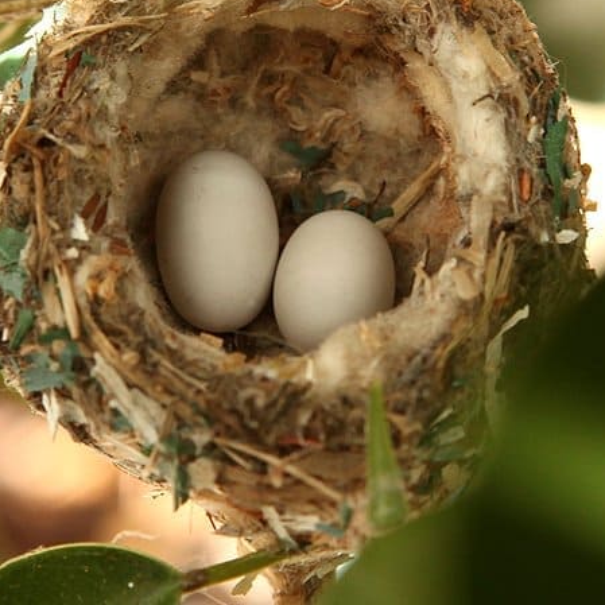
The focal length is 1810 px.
The white egg at column 216, row 240 — depth?
around 5 inches
